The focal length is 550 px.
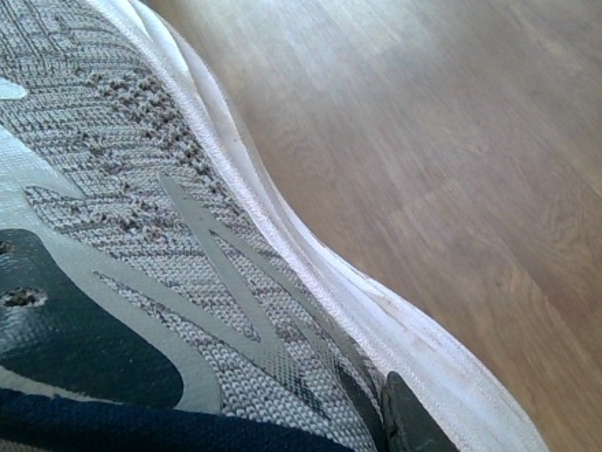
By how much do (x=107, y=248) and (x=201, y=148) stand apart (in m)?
0.056

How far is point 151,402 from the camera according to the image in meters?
0.063

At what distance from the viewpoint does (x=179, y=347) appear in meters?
0.070

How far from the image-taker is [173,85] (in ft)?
0.496

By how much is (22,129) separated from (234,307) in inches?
2.45

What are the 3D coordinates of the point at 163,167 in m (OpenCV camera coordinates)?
(-0.029, -0.012, 0.116)

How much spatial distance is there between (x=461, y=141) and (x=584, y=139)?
14.4 centimetres

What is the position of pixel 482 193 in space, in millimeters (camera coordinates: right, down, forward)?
(218, -38, 649)

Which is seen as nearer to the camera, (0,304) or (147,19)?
(0,304)

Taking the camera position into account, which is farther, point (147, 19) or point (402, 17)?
point (402, 17)

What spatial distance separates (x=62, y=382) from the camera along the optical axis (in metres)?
0.063

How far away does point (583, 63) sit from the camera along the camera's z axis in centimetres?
69.2

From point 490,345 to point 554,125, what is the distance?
0.956ft

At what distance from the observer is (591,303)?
1.796 ft

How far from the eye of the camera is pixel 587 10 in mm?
730

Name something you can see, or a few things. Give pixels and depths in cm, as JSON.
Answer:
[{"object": "held sneaker", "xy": [137, 193], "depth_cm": 10.2}]

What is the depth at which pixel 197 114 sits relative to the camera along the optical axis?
0.485 feet

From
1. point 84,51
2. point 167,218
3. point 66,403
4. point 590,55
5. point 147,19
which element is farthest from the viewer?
point 590,55
